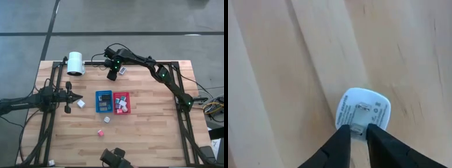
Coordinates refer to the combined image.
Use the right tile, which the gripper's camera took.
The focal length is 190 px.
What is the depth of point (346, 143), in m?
0.082
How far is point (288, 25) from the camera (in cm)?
14.7
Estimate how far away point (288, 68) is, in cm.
15.0
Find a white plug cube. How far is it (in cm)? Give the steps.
Pixel: (363, 108)
Edges: (337, 106), (388, 121)
Apparent size = √((388 - 337)² + (121 - 106)²) = 53 px
True size ≈ 3.1 cm
Distance = focal length × true size / apparent size = 190 × 3.1 / 53 = 11.1 cm
